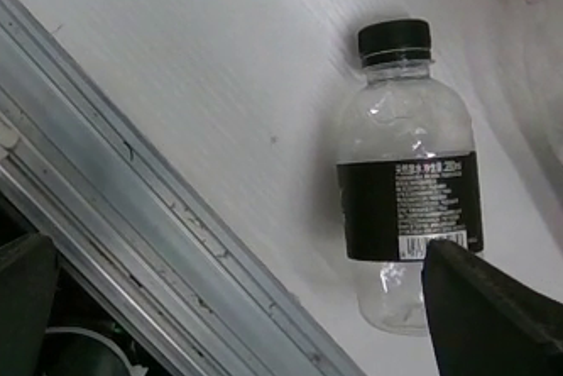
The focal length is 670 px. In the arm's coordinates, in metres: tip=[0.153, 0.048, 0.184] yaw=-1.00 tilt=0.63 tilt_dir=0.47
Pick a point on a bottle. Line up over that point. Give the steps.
Bottle: at (404, 154)
Spot straight below the gripper: (223, 117)
Error right in the image ≈ 0.074 m
Error up in the image ≈ -0.007 m
Image right, in the arm's axes = (cos(yaw), sin(yaw)) = (cos(-1.00), sin(-1.00)) = (0.540, -0.841)
Image up, in the arm's axes = (-sin(yaw), cos(yaw)) = (0.841, 0.540)
Move = error right × image right + error up × image up = 0.074 × (0.540, -0.841) + (-0.007) × (0.841, 0.540) = (0.034, -0.066) m
New position = tip + move = (0.153, 0.048) + (0.034, -0.066) = (0.187, -0.018) m
Length of the move = √(0.034² + (-0.066)²) = 0.074 m
Lined up before the move (within 0.02 m)? 0.074 ≥ 0.02, so no
